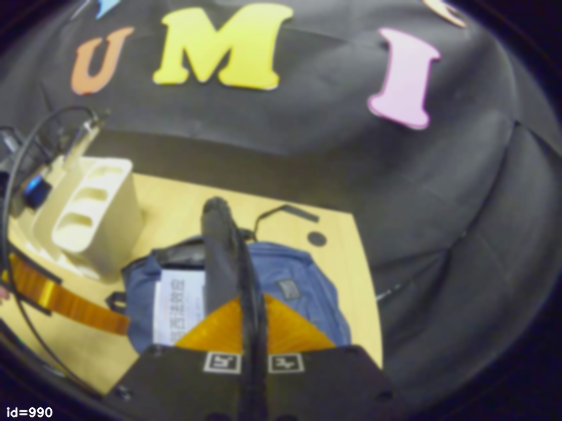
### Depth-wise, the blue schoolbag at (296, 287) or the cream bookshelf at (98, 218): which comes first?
the cream bookshelf

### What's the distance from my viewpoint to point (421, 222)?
about 617 mm

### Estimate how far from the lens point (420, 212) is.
about 598 mm

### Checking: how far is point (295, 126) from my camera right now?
about 509 mm

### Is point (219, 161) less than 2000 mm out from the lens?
yes

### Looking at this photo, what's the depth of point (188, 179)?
about 681 mm

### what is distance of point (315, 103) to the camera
about 461 mm

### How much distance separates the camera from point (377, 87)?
about 393 mm

